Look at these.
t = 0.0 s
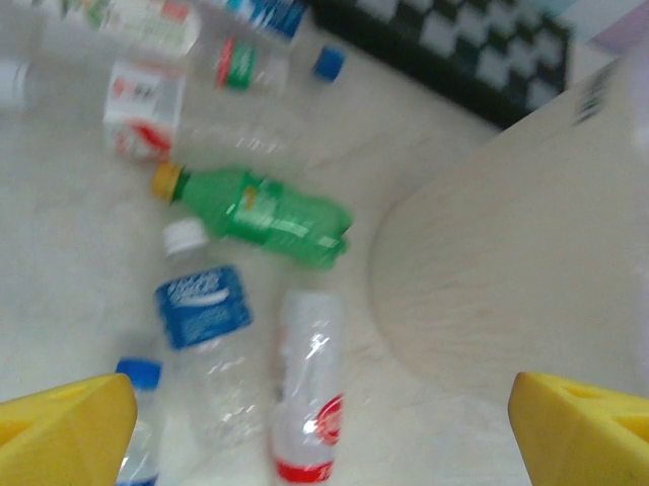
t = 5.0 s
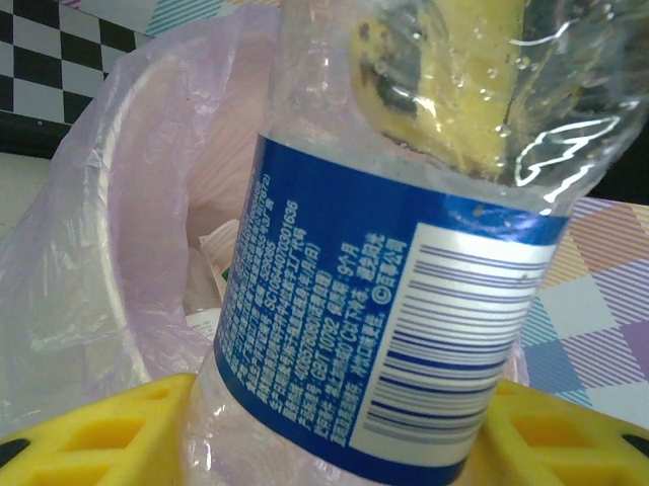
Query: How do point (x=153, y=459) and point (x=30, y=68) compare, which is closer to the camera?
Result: Point (x=153, y=459), I think.
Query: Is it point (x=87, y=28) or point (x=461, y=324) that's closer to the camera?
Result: That would be point (x=461, y=324).
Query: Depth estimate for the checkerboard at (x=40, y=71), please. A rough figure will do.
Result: It's about 393 mm away.
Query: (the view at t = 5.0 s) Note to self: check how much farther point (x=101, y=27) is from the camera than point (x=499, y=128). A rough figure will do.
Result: Roughly 399 mm.
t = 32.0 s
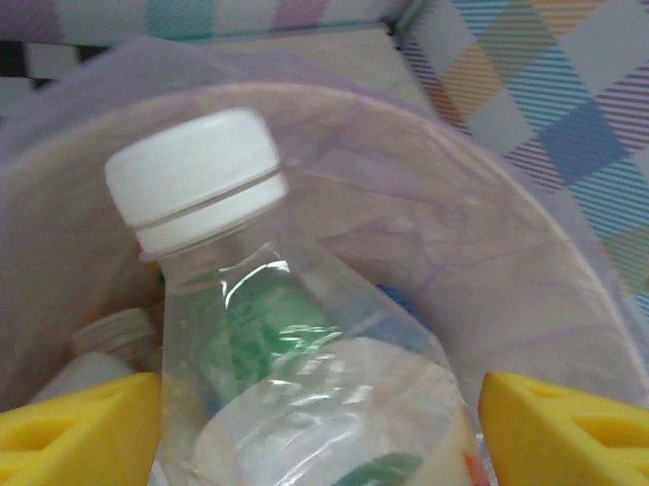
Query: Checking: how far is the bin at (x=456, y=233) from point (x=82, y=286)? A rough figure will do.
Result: Around 177 mm.
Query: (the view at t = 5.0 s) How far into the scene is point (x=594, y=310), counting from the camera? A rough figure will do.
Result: It's 628 mm away.
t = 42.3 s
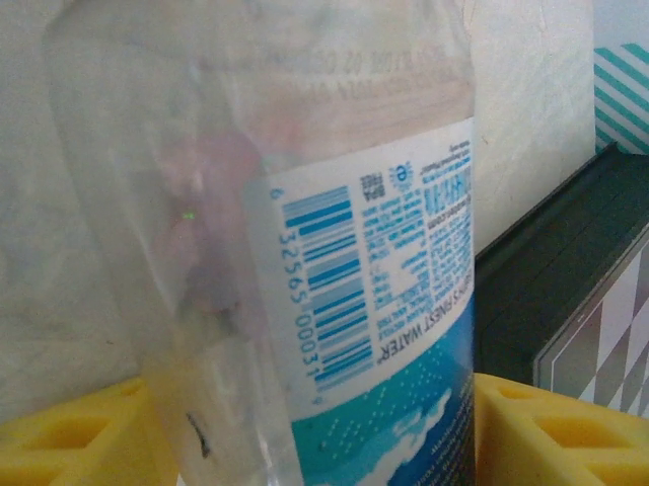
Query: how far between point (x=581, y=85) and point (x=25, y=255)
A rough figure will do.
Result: I get 229 mm.
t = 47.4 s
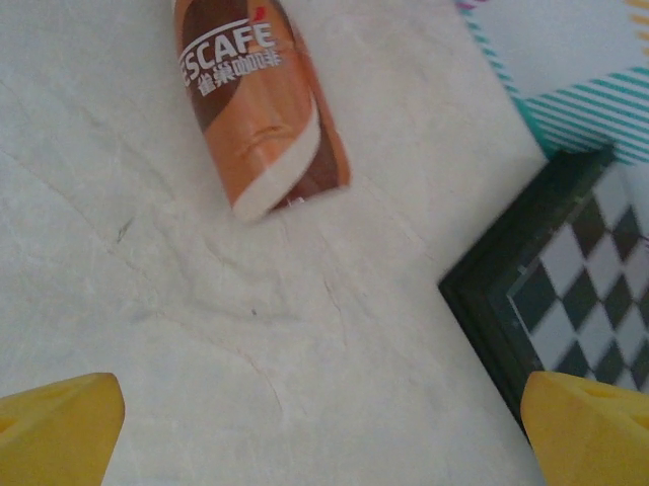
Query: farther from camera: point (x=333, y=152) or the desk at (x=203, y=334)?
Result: Probably the desk at (x=203, y=334).
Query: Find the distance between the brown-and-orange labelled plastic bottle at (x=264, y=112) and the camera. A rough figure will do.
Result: 156 mm, roughly.
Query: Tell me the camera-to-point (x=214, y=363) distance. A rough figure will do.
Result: Approximately 212 mm.
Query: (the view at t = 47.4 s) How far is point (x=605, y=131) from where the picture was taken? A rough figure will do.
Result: Looks like 310 mm.
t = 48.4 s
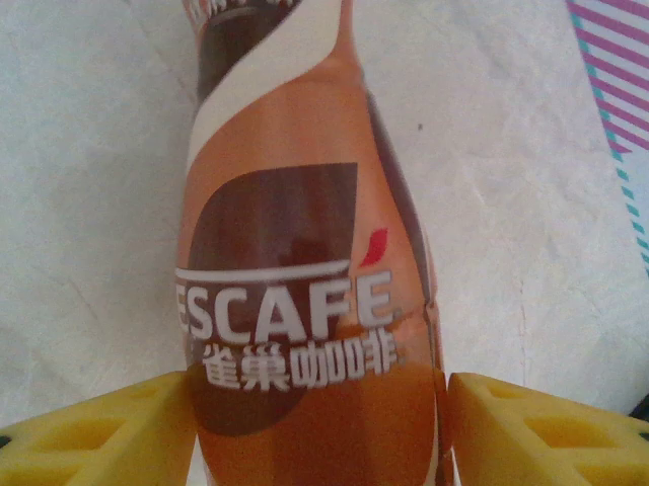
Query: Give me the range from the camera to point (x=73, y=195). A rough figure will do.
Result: Close to 96 mm.
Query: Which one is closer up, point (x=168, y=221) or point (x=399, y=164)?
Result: Should be point (x=168, y=221).
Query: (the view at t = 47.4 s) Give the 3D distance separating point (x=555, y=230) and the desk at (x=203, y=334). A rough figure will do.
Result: Best guess: 246 mm.
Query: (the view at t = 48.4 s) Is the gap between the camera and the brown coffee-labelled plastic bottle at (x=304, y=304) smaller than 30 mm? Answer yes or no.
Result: no
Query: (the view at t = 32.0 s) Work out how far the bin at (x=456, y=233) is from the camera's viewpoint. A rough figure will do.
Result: 203 mm from the camera.
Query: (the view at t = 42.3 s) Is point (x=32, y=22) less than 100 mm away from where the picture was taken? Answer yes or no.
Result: yes
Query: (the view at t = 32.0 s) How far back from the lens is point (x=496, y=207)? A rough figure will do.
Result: Roughly 181 mm.
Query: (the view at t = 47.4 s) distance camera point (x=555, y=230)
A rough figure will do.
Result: Roughly 280 mm.
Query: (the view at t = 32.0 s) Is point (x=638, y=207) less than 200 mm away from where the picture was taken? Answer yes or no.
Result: no
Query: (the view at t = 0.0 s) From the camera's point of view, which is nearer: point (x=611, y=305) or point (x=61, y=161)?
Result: Going with point (x=611, y=305).
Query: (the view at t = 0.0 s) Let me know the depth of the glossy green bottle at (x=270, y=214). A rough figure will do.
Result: It's roughly 305 mm from the lens.
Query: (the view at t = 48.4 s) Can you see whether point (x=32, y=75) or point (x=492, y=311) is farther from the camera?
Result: I think point (x=492, y=311).
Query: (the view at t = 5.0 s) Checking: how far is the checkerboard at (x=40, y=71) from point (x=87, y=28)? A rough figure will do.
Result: I'd say 91 mm.
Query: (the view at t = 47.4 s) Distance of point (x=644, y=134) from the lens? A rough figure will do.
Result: I'd say 295 mm.
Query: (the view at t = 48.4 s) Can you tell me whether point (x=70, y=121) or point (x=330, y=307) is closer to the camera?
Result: It looks like point (x=330, y=307) is nearer.
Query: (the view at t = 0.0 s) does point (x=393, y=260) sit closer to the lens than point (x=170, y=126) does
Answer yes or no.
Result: no
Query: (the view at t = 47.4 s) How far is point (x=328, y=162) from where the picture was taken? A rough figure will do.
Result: 165 mm or so.
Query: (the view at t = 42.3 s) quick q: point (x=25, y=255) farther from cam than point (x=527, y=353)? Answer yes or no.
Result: no
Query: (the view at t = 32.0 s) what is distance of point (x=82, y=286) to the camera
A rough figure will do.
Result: Approximately 170 mm.
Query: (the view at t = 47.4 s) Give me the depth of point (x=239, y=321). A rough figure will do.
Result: 217 mm, roughly.
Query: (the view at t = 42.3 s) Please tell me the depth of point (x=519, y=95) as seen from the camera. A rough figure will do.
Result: Depth: 158 mm.
